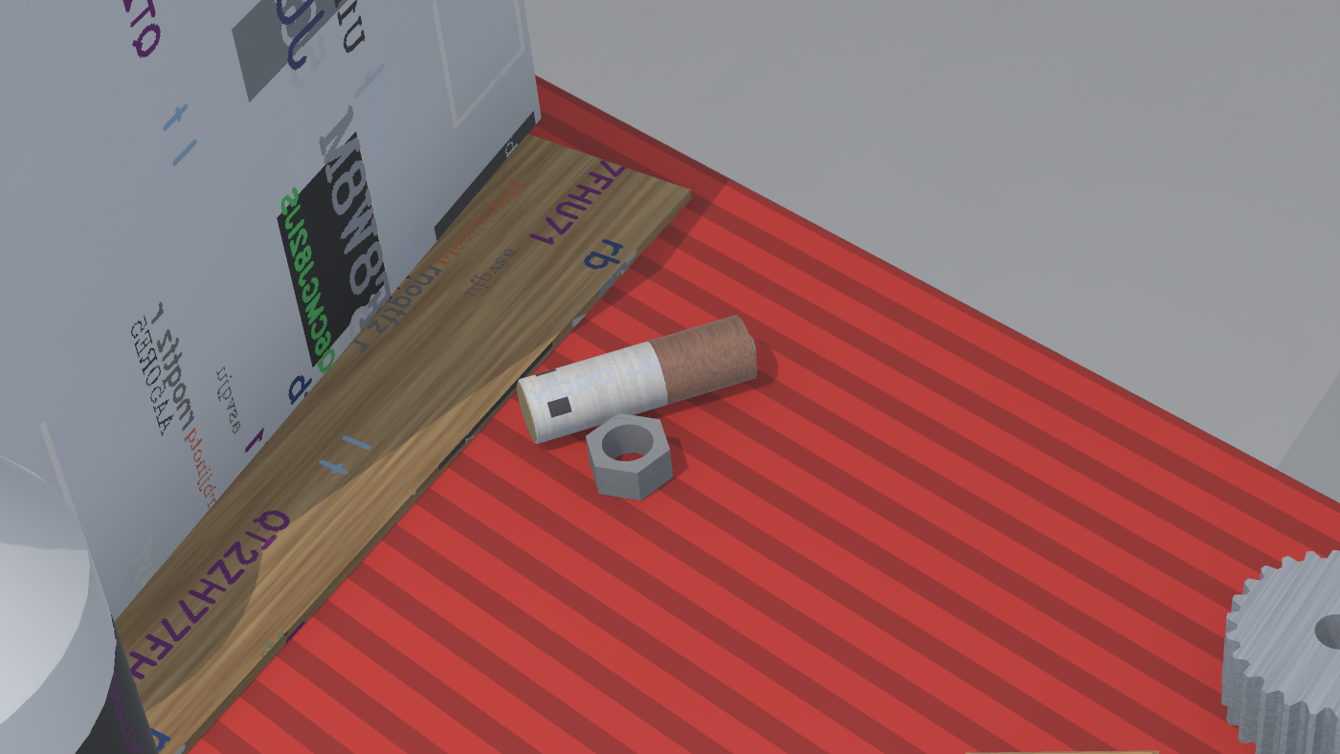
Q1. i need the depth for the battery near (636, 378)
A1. Roughly 0.591 m.

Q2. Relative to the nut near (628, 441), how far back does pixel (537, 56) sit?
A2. Roughly 1.359 m.

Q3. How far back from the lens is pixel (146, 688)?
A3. Roughly 0.553 m.

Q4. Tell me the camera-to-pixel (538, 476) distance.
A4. Roughly 0.590 m.

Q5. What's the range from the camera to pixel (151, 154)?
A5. Roughly 0.533 m.

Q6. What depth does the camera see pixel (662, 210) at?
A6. Roughly 0.645 m.

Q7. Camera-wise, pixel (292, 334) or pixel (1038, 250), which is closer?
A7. Pixel (292, 334).

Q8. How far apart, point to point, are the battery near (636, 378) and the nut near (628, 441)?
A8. Roughly 0.013 m.

